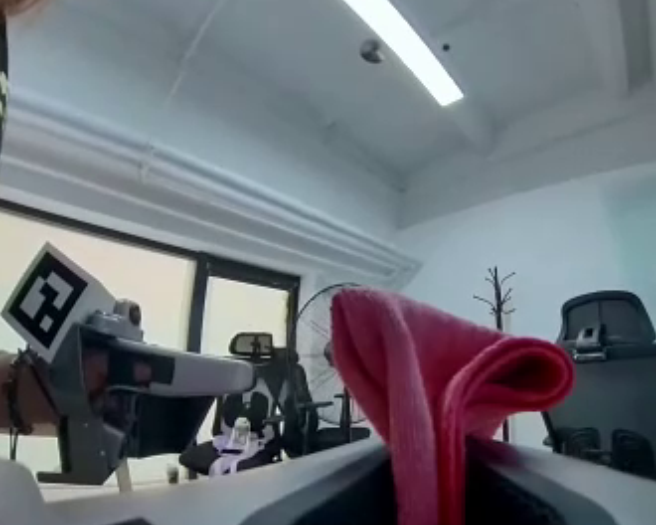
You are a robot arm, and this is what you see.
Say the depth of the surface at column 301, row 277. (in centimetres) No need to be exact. 306 centimetres
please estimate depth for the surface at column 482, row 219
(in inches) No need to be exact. 103 inches
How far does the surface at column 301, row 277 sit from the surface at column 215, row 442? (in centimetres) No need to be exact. 166 centimetres
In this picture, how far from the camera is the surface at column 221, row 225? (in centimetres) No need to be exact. 241 centimetres
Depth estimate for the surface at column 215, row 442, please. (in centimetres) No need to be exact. 183 centimetres
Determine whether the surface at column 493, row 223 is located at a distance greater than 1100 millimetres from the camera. Yes
